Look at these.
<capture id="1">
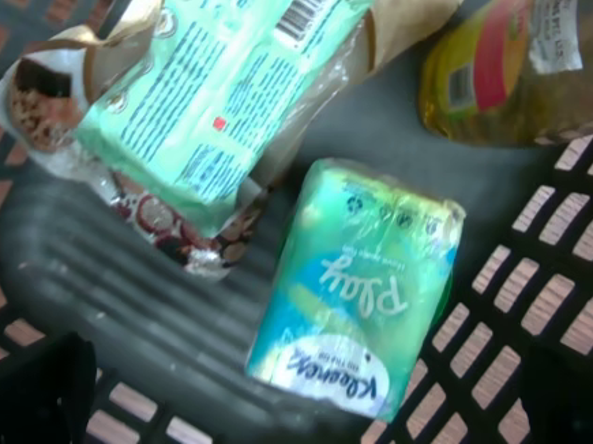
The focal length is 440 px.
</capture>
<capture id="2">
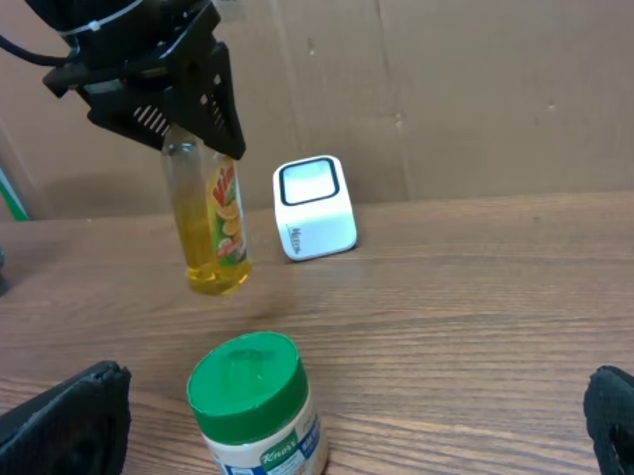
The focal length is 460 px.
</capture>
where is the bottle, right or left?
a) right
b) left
b
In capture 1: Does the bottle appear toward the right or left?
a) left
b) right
b
